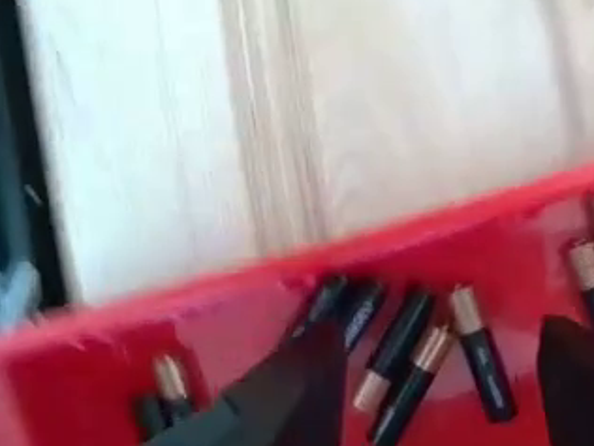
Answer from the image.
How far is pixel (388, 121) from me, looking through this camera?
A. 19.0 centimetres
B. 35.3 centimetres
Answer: A. 19.0 centimetres
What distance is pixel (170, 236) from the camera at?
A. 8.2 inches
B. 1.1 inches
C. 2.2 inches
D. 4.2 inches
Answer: A. 8.2 inches
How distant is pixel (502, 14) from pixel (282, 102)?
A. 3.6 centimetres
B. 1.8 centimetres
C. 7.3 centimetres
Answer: C. 7.3 centimetres
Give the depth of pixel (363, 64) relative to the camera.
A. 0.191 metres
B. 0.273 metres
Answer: A. 0.191 metres
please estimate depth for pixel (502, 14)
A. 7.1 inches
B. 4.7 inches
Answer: A. 7.1 inches
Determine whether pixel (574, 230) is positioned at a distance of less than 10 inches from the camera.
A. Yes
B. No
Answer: A. Yes
